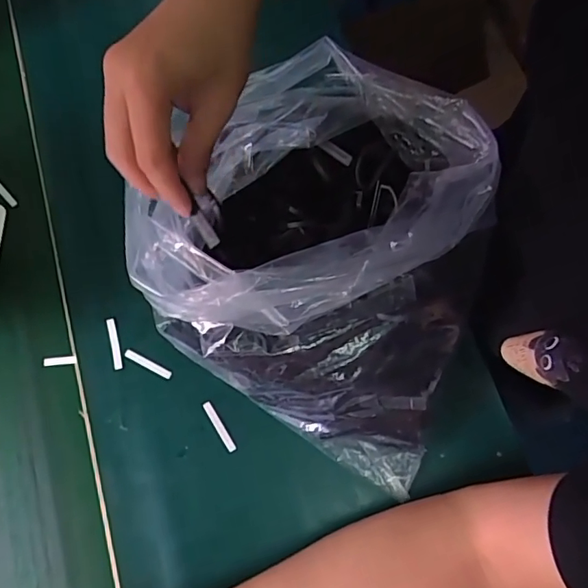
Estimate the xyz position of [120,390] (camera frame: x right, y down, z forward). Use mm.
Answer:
(-150, 84, 442)

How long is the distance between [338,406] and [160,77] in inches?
9.96

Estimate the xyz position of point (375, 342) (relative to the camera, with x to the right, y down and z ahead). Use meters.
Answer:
(0.059, 0.035, 0.370)

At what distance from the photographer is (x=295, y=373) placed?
1.209 ft

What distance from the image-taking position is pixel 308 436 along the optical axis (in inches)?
16.24

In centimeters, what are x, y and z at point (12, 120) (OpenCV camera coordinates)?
(-33.7, -20.7, 61.0)

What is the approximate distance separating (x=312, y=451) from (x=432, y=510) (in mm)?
107

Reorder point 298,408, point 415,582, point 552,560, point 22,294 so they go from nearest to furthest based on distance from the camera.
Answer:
point 552,560 → point 415,582 → point 298,408 → point 22,294

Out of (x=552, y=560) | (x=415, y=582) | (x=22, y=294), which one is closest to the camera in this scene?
(x=552, y=560)

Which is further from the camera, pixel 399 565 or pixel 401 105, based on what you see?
pixel 401 105

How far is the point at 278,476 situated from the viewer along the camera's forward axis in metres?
0.42

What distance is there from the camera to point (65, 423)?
460 mm

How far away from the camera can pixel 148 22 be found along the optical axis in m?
0.28

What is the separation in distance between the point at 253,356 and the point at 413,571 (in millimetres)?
178

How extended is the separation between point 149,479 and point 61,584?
0.10 metres

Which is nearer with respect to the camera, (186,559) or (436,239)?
(436,239)

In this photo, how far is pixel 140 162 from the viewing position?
0.909 ft

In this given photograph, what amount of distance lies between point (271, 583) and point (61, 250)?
1.095 ft

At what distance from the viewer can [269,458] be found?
0.42 metres

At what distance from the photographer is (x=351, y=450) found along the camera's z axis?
1.354 feet

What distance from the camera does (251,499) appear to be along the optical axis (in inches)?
16.34

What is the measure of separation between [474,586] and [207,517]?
0.20 m

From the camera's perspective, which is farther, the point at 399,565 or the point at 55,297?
the point at 55,297
